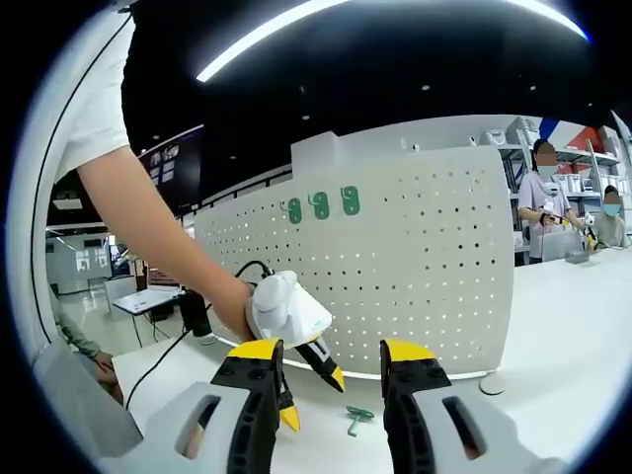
Q: Pick the farther one: pixel x=371, y=182 or pixel x=171, y=272.
A: pixel x=371, y=182
Q: Report the depth value at pixel x=362, y=326. Answer in millimeters. Roughly is fine.
A: 321 millimetres
Q: Let me know the depth of pixel x=409, y=250. Answer in millimeters. Roughly is fine.
A: 283 millimetres
Q: Distance, pixel x=371, y=182 to pixel x=477, y=133? Answer in millimeters. Roughly is fine.
A: 2903 millimetres
Q: Work out which of pixel x=477, y=133 and pixel x=301, y=216 is closer to the camera.
A: pixel x=301, y=216
Q: Find out if pixel x=328, y=275 is farther than 100 millimetres from the camera
A: yes
